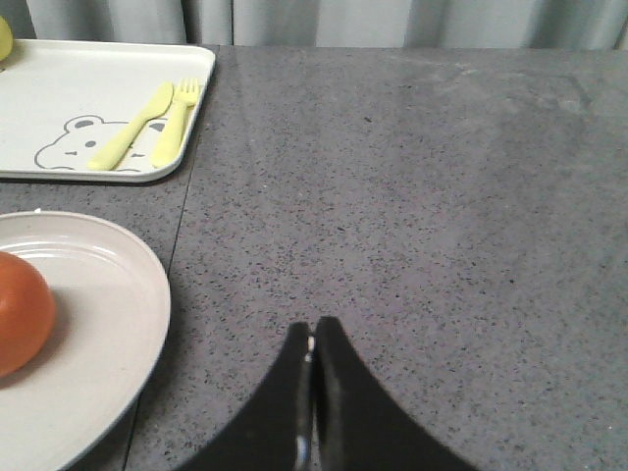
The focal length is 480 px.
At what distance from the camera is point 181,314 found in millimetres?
308

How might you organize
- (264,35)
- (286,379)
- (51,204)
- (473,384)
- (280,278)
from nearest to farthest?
(286,379), (473,384), (280,278), (51,204), (264,35)

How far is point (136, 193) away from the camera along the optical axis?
0.395m

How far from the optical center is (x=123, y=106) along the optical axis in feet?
1.615

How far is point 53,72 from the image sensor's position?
544 millimetres

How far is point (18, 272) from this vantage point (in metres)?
0.261

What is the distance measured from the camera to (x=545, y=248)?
1.196 feet

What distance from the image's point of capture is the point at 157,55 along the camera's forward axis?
0.583 m

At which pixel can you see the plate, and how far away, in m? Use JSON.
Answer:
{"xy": [117, 325], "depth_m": 0.297}

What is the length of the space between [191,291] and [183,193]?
0.106 metres

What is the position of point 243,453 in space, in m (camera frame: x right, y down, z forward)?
(-0.009, 0.030, 0.064)

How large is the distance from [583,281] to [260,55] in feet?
1.471

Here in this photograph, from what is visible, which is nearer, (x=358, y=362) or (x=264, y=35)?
(x=358, y=362)

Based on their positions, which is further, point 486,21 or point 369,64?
point 486,21

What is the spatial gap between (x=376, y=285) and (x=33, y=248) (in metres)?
0.235

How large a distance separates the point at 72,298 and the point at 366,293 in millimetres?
191

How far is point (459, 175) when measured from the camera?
1.419ft

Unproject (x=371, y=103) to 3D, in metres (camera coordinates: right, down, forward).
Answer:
(0.066, -0.132, 0.528)
